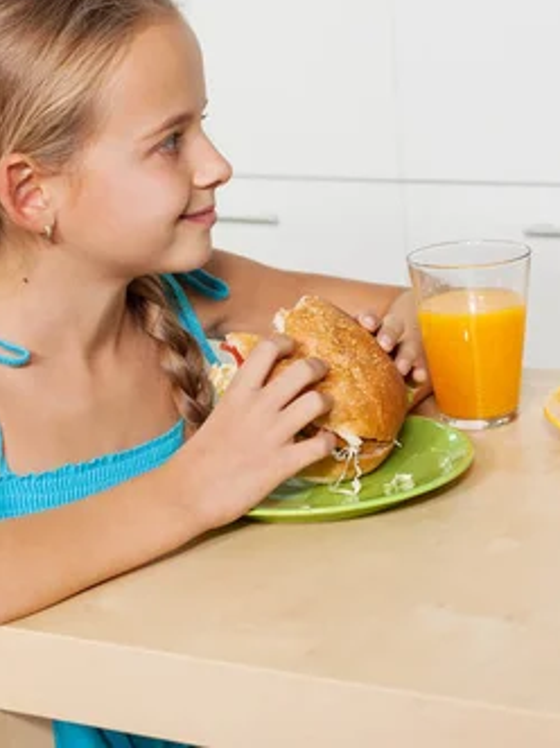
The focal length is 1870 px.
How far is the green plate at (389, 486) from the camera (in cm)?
128.8
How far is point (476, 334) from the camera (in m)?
1.434
